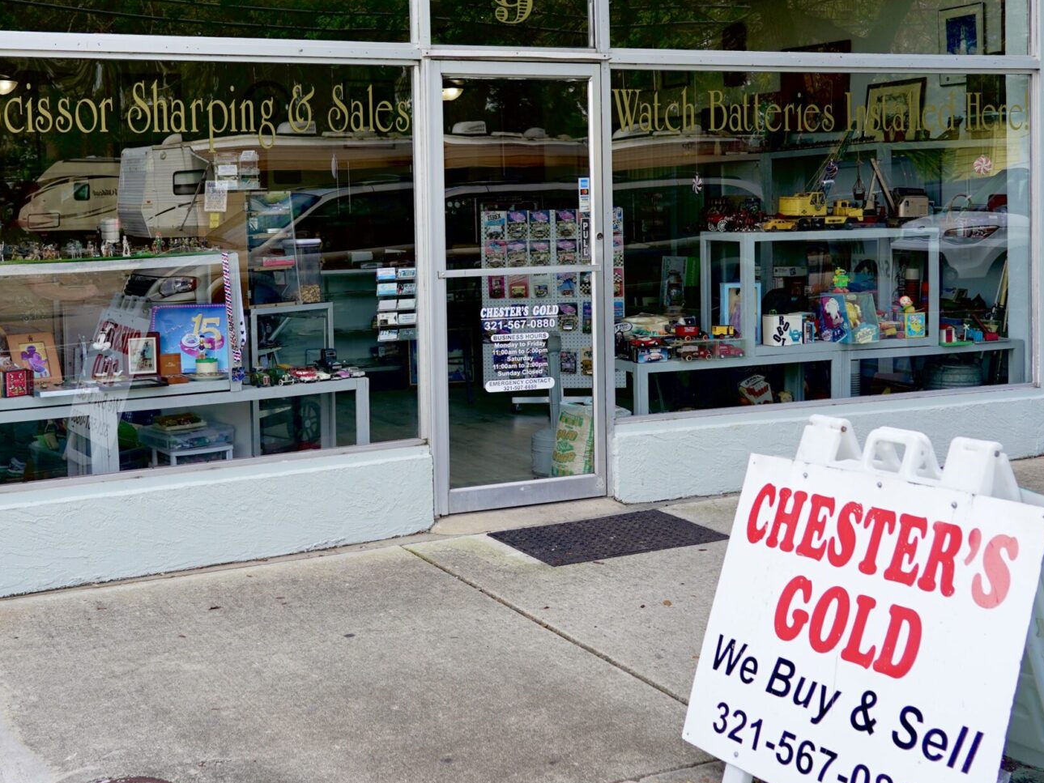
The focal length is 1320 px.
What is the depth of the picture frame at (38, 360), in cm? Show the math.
Opposite edges: (7, 336), (61, 384)
Physical size ≈ 33.3 cm
Size in pixels = √((61 − 7)² + (384 − 336)²) = 72 px
Depth = focal length × physical size ÷ size in pixels = 1320 × 33.3 ÷ 72 = 610.5 cm
